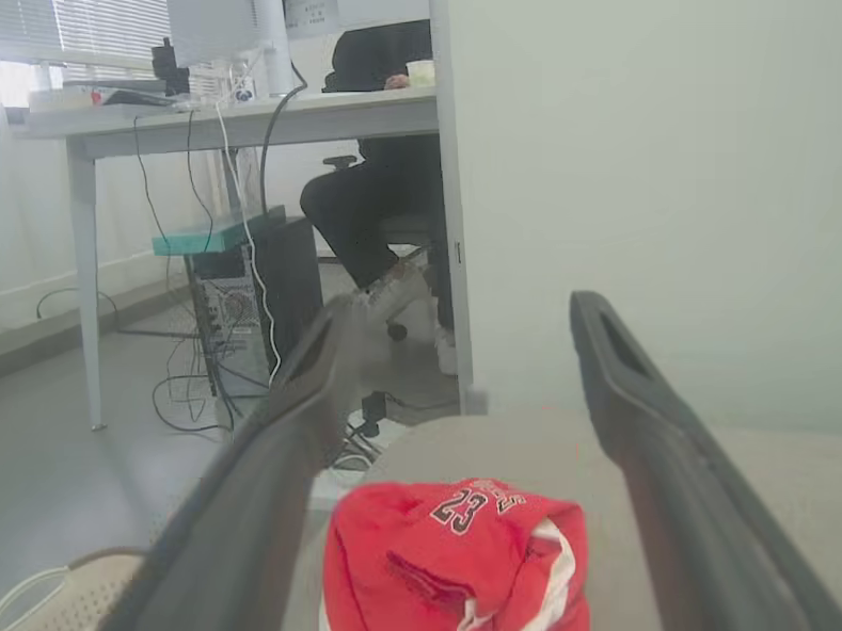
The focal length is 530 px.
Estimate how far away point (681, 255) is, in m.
0.79
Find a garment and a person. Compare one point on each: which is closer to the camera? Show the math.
Garment: at (458, 556), depth ≈ 32.5 cm
Person: at (372, 184), depth ≈ 174.7 cm
Compare the depths: 32.5 < 174.7
Closer to the camera: garment
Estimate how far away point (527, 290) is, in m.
0.88
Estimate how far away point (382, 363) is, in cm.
177.9
